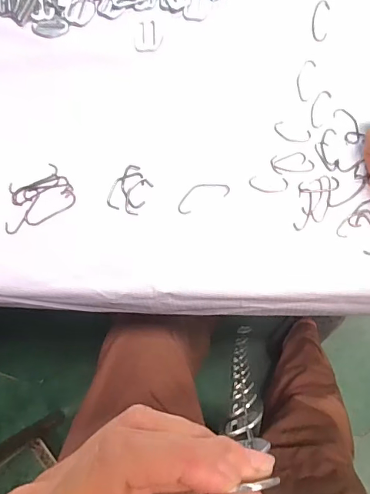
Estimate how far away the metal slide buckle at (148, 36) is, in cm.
39.6
